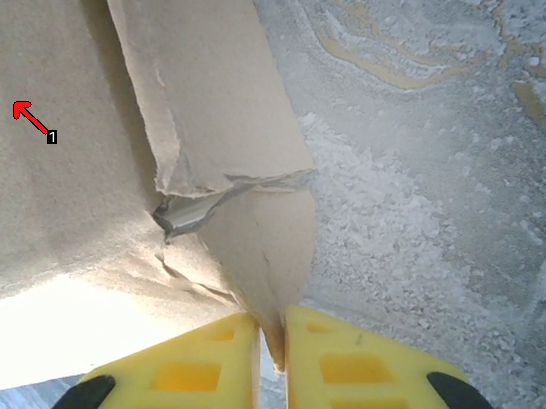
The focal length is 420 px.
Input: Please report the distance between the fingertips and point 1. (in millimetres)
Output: 70 mm
